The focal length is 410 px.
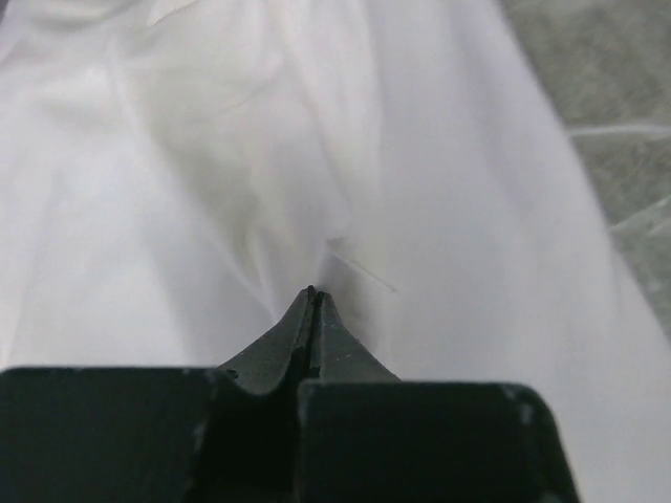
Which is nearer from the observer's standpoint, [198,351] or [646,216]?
[646,216]

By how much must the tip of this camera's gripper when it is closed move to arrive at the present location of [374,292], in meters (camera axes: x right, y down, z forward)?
(0.023, -0.001, 0.025)

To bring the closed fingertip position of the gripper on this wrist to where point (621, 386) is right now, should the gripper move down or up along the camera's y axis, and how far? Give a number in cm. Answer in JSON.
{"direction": "down", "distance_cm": 3.2}

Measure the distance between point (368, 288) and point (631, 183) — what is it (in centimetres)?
10.8

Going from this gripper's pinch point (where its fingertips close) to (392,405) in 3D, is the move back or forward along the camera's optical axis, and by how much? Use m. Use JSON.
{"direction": "back", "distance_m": 0.117}

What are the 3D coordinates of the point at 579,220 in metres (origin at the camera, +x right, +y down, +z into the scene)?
(0.094, -0.013, 0.156)

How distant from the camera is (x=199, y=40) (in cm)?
19.4

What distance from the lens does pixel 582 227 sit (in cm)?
15.6

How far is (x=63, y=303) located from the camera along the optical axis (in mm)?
213

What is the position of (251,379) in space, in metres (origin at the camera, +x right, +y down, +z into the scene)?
(-0.015, 0.023, 0.073)

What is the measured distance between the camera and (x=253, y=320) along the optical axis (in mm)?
187

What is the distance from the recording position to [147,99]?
0.659 ft

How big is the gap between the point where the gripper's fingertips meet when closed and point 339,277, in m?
0.031

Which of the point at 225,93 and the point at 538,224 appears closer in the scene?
the point at 538,224

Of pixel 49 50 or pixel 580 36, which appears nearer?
pixel 580 36

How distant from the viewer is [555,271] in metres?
0.158

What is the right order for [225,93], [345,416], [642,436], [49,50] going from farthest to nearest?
[49,50] → [225,93] → [642,436] → [345,416]

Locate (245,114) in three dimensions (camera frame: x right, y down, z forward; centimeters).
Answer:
(-4.1, -6.4, 18.9)

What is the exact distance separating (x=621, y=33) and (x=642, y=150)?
4.5cm

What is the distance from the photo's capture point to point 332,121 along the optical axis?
0.179 meters

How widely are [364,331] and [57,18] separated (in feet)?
0.745

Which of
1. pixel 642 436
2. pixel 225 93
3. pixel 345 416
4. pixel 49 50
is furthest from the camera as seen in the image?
pixel 49 50

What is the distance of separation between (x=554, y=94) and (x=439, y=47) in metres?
0.049

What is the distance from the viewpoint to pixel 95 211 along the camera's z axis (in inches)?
8.19

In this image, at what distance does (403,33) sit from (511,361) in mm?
142

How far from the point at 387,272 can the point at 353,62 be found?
0.092m

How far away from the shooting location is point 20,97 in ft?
0.720
